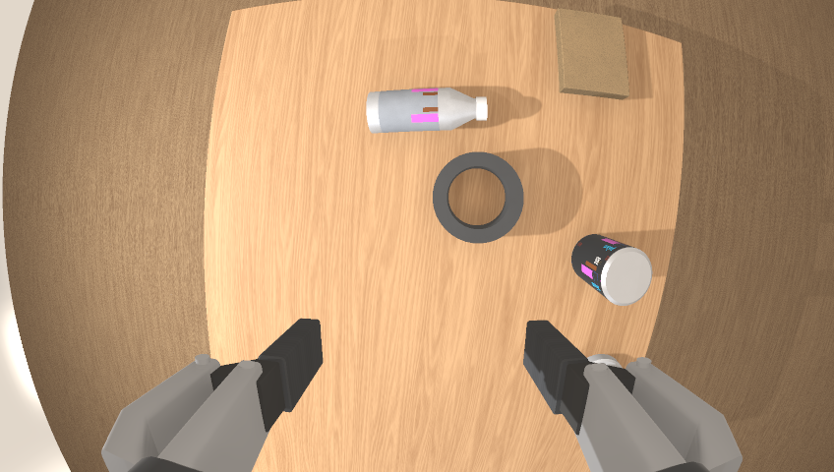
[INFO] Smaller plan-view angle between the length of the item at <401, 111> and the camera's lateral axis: 1 degree
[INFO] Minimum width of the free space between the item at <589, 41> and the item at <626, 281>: 192 millimeters
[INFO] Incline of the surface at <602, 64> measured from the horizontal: 0 degrees
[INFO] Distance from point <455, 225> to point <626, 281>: 211 millimeters
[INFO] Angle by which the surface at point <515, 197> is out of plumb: 90 degrees
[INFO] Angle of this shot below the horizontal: 80 degrees
